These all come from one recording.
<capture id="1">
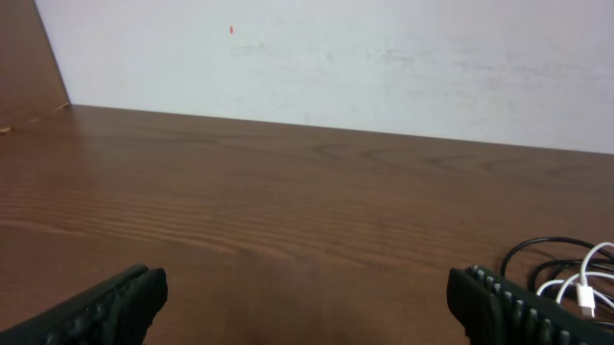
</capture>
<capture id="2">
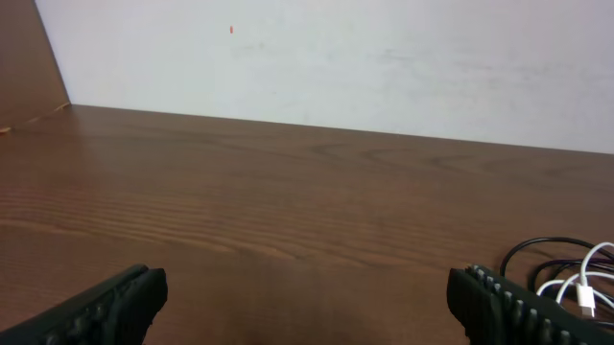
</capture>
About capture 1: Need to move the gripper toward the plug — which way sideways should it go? Right
